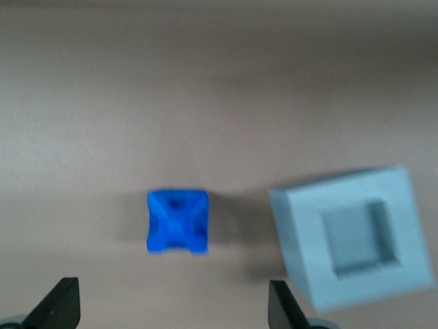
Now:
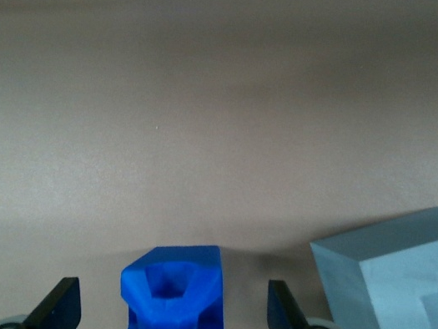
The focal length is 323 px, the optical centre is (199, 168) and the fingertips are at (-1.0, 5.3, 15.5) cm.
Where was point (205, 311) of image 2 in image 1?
[197, 216]
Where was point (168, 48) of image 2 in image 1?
[174, 43]
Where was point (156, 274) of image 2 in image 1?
[168, 197]
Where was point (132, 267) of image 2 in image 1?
[153, 190]
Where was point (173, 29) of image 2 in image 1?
[179, 30]
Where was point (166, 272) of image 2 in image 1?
[173, 197]
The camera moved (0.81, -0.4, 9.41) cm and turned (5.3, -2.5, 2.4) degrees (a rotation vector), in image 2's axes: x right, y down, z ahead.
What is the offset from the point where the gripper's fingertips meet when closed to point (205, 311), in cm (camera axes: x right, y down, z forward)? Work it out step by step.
Match in image 1: (197, 216)
Lens distortion: small
Corrected for the turn = (197, 216) rotated by (-5.3, 2.5, -2.4) degrees = (214, 247)
Disparity in y = 247 − 311 = -64 px
Pixels from centre = 247 − 168 = 79 px
Depth = (focal length × move down − pixels from centre × move ahead) ÷ disparity = (323 × (-0.4) − 79 × 9.41) ÷ (-64) = (-129.2 − 743.39) ÷ (-64) = -872.59 ÷ (-64) = 13.6 cm
Right of the camera = (x − centre x) × depth ÷ focal length = (205 − 199) × 13.6 ÷ 323 = 0.3 cm
Down from the camera = (y − centre y) × depth ÷ focal length = (311 − 168) × 13.6 ÷ 323 = 6.0 cm
Offset = (right, down, depth) − fingertips = (0.3, 6.0, 13.6) − (-1.0, 5.3, 15.5) = (1.3, 0.7, -1.9) cm
Between the fingers? yes
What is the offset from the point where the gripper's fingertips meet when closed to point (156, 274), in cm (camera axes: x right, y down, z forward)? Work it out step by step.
Match in image 1: (168, 197)
Lens distortion: small
Corrected for the turn = (168, 197) rotated by (-5.3, 2.5, -2.4) degrees = (184, 228)
Disparity in y = 228 − 274 = -46 px
Pixels from centre = 228 − 168 = 60 px
Depth = (focal length × move down − pixels from centre × move ahead) ÷ disparity = (323 × (-0.4) − 60 × 9.41) ÷ (-46) = (-129.2 − 564.6) ÷ (-46) = -693.8 ÷ (-46) = 15.1 cm
Right of the camera = (x − centre x) × depth ÷ focal length = (156 − 199) × 15.1 ÷ 323 = -2.0 cm
Down from the camera = (y − centre y) × depth ÷ focal length = (274 − 168) × 15.1 ÷ 323 = 5.0 cm
Offset = (right, down, depth) − fingertips = (-2.0, 5.0, 15.1) − (-1.0, 5.3, 15.5) = (-1.0, -0.3, -0.4) cm
Between the fingers? yes
